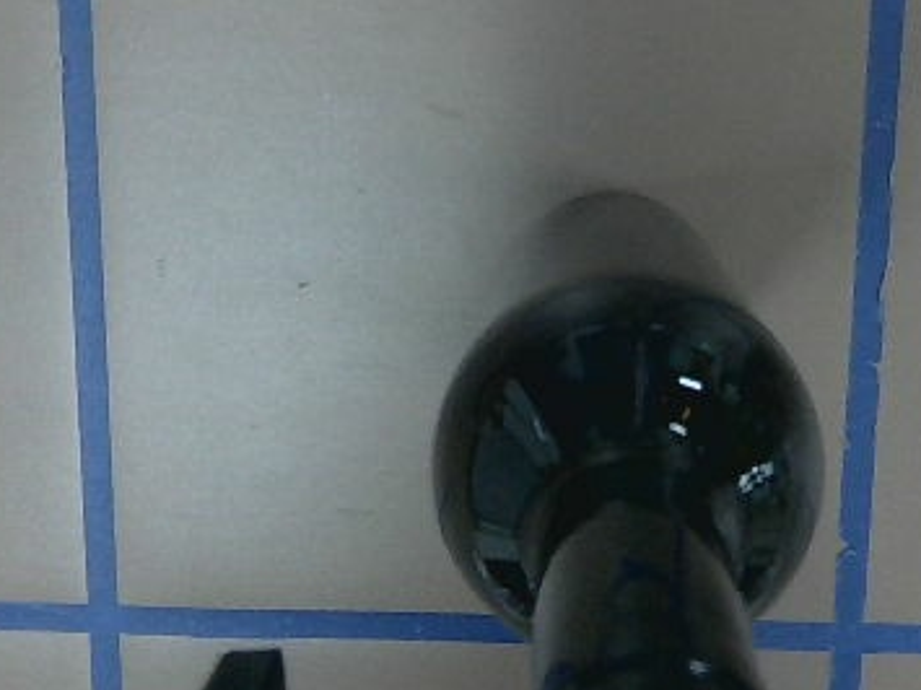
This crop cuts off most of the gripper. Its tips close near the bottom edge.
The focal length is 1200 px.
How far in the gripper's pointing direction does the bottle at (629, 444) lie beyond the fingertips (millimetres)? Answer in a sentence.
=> In the pointing direction, the distance still to close between the jaws and the bottle at (629, 444) is 37 mm.
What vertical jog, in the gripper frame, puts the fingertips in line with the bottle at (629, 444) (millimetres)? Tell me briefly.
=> It's 21 mm up.
